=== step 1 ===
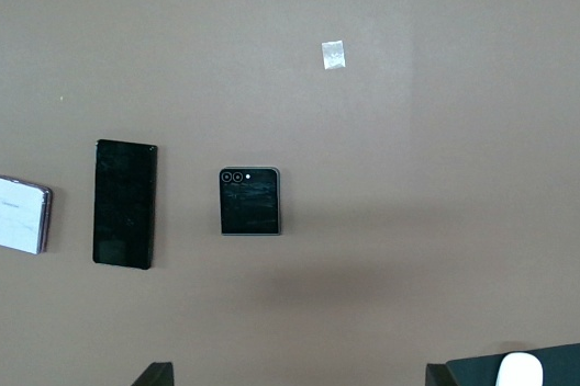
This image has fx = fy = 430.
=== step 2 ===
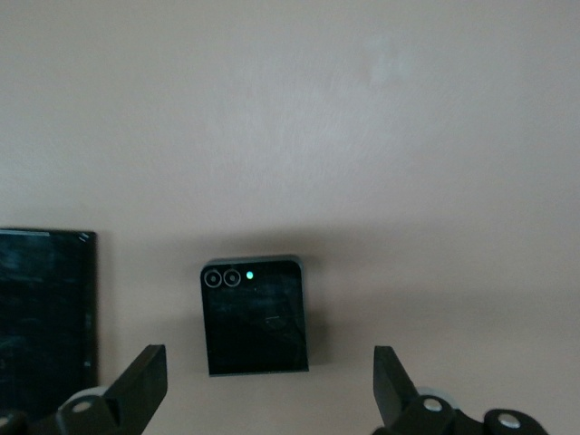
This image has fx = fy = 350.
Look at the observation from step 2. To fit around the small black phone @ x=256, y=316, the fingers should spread 68mm.
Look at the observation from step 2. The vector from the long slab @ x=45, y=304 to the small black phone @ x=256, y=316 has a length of 153mm.
